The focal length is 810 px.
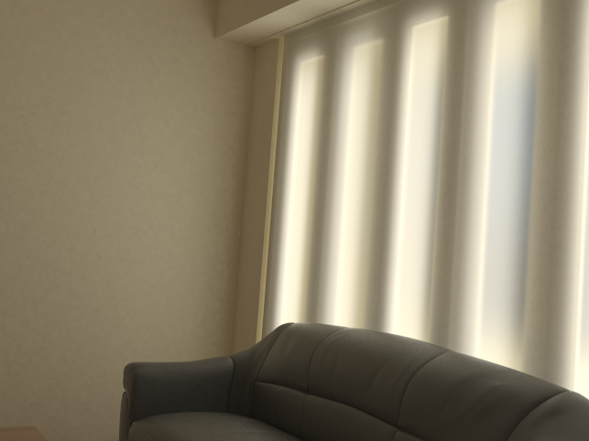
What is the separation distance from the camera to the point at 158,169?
5164mm

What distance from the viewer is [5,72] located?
15.4 ft

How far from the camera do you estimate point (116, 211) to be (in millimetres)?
5037

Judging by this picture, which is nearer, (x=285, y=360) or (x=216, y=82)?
(x=285, y=360)

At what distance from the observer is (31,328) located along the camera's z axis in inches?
189

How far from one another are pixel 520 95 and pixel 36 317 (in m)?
3.08

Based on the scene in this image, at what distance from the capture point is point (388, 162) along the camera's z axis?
400 centimetres

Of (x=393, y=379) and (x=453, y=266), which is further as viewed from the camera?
(x=453, y=266)

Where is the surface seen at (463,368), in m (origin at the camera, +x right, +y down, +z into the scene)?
(0.61, 0.54, 2.98)

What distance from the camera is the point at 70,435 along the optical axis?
16.1 ft

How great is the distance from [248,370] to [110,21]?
7.68ft

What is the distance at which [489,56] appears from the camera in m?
3.42

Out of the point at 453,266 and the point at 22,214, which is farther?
the point at 22,214

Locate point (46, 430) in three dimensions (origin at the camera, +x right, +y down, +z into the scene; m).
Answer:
(-1.46, 1.23, 4.85)

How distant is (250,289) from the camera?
5.25 m

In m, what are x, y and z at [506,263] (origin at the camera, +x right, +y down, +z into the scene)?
(0.85, 0.17, 3.25)

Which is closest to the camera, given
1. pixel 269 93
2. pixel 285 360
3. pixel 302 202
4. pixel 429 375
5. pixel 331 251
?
pixel 429 375

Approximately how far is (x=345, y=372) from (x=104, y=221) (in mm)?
2173

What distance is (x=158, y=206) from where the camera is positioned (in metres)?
5.17

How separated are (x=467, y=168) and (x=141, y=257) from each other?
7.88 ft

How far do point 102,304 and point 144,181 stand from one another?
80 centimetres

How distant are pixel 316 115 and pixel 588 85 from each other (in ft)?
6.41

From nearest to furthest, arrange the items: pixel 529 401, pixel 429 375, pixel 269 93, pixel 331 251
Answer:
pixel 529 401 → pixel 429 375 → pixel 331 251 → pixel 269 93
